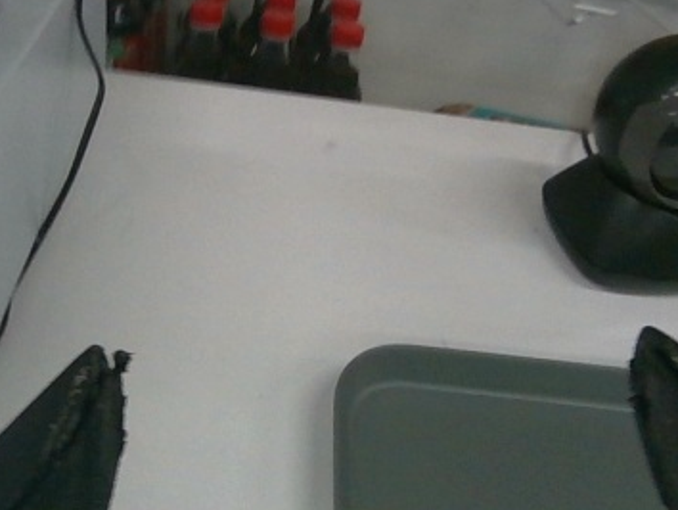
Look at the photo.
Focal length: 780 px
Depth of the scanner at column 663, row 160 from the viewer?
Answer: Approximately 41.6cm.
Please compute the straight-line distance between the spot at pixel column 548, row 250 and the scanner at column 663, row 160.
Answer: Approximately 8.4cm.
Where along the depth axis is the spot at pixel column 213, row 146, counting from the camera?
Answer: Approximately 48.8cm.
